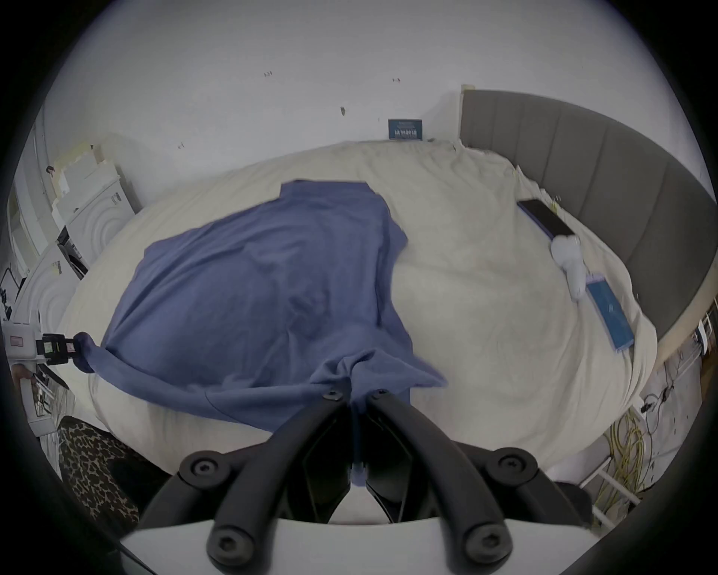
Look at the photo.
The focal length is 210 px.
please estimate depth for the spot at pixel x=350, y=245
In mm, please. 317 millimeters.
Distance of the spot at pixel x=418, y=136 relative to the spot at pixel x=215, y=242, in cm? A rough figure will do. 108 centimeters.
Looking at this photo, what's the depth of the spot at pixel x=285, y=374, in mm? 200 millimeters.
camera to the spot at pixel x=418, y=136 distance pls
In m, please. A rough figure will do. 0.91 meters.
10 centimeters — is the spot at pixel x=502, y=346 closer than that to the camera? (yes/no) No.
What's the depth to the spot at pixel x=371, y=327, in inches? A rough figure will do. 9 inches.
